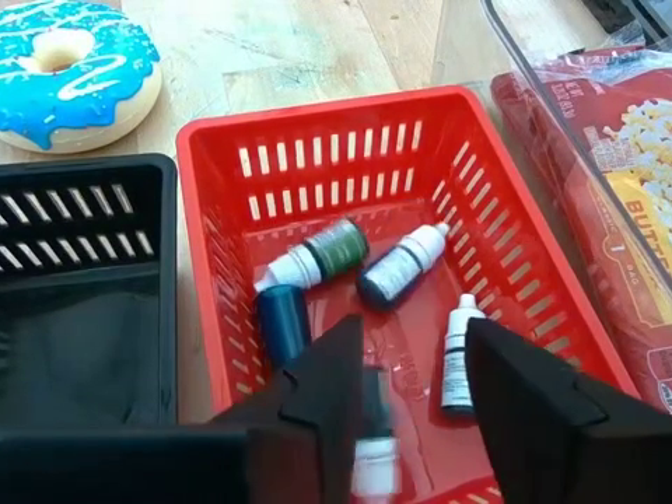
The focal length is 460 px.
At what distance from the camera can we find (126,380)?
17.4 centimetres

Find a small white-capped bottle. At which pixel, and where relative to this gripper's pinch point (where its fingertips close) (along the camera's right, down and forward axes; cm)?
(374, 441), offset (-0.5, 4.6, 4.5)

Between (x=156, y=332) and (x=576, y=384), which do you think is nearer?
(x=576, y=384)

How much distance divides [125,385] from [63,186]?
0.07 m

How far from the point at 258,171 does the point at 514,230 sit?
0.10 m

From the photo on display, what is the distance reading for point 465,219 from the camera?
19.0 cm

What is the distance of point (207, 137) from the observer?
165 millimetres

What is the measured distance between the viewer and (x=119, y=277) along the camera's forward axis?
19.2cm

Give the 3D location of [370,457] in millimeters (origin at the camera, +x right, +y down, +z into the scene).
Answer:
(12, 69, 150)

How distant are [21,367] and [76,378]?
20mm

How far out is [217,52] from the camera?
0.26 m

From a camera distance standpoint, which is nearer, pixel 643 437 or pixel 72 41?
pixel 643 437

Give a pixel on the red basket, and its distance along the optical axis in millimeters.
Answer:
(325, 133), 177 millimeters

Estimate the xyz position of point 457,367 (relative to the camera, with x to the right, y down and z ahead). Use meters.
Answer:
(0.046, 0.044, 0.167)

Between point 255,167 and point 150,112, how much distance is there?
0.304 feet

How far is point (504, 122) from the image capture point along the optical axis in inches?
9.24

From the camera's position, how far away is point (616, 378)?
0.13 m

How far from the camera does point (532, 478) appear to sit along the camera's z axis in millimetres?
70

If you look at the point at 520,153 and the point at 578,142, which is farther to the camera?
the point at 520,153
